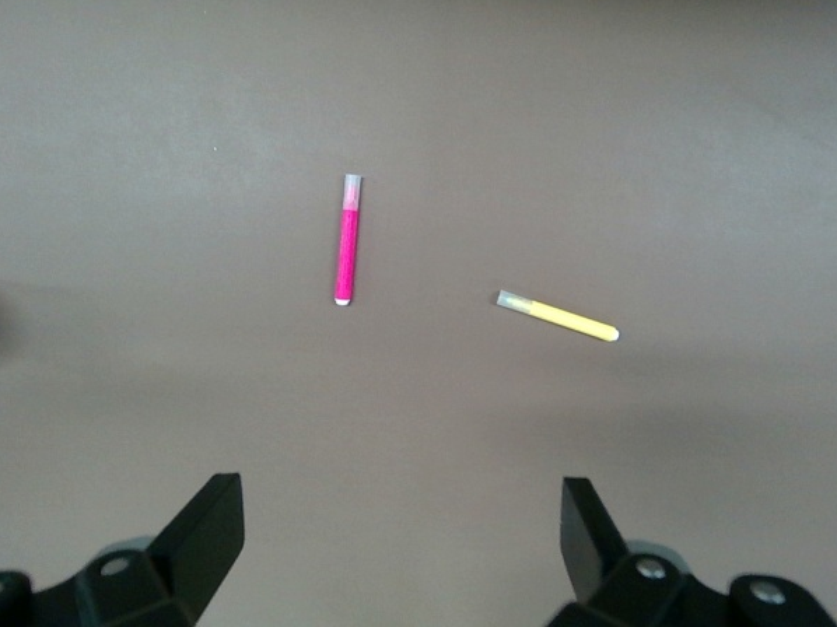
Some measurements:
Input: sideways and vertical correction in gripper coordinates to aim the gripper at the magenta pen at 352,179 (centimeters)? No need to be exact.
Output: 8 cm left; 13 cm up
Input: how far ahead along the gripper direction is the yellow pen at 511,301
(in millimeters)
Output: 404 mm
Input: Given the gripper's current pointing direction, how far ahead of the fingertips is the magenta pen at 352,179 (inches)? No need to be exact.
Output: 16 in
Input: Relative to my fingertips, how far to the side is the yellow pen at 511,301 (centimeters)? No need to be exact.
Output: 8 cm right
